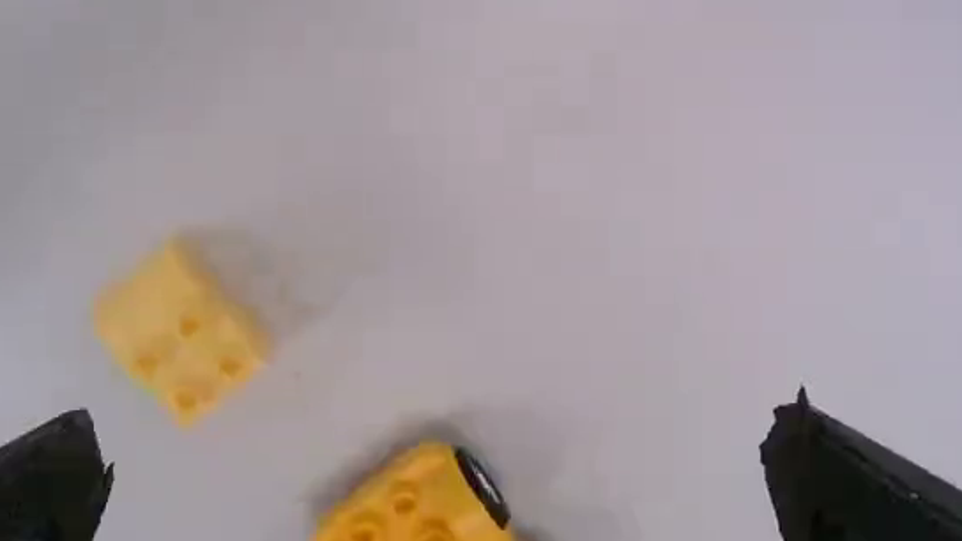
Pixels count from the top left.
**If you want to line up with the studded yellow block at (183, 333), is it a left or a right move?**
left

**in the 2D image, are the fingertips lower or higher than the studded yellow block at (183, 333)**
lower

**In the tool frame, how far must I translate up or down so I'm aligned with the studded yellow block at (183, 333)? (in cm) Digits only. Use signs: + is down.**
4.9

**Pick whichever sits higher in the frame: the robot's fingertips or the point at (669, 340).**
the point at (669, 340)

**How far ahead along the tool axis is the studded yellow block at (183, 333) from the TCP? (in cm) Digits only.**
9.1

